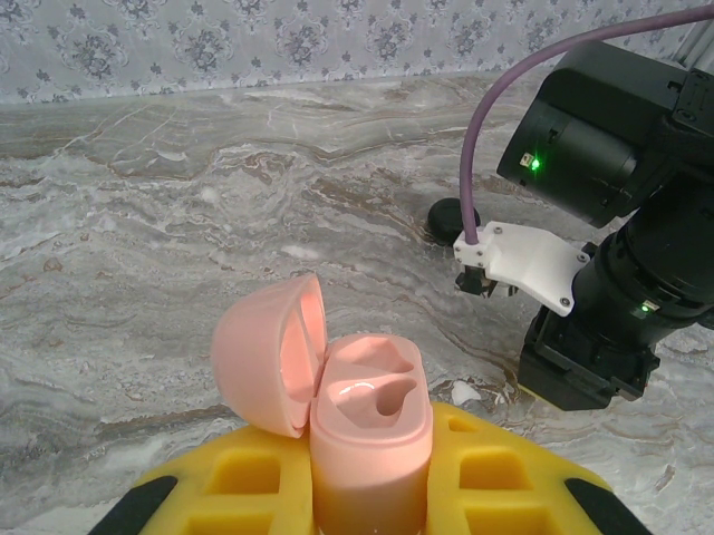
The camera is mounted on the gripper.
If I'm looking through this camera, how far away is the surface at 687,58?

73.2 centimeters.

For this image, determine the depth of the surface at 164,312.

33.9 centimeters.

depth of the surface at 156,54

49.5 centimeters.

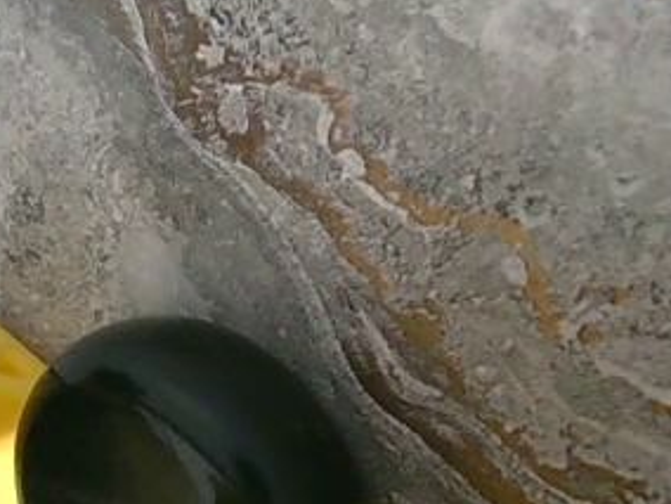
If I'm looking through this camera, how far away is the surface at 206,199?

11.1 centimeters.

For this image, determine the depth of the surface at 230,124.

10.6 centimeters.

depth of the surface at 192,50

10.6 centimeters.

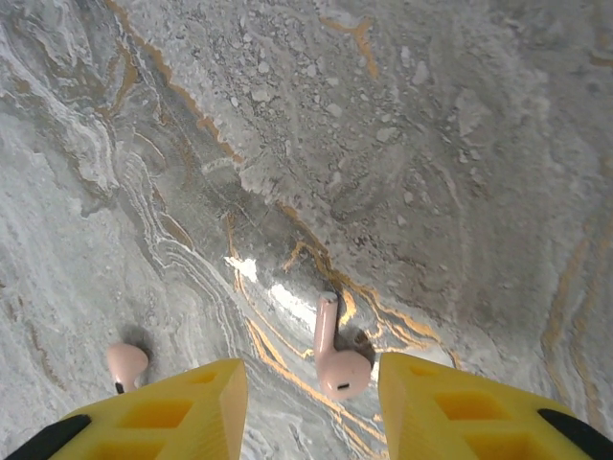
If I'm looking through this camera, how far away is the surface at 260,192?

11.7 centimeters.

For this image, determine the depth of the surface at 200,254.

13.0 centimeters.

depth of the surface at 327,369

11.6 centimeters.

